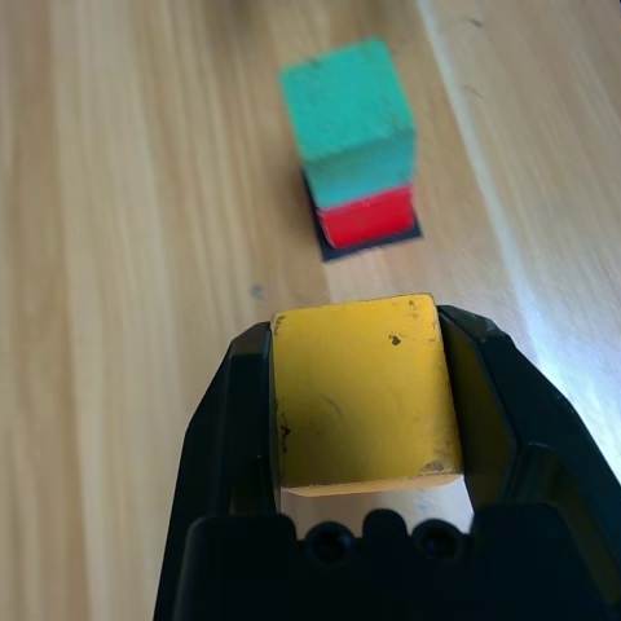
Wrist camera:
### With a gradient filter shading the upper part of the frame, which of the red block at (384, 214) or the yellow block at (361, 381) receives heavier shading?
The red block.

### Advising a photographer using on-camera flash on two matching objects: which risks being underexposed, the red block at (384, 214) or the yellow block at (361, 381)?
The red block.

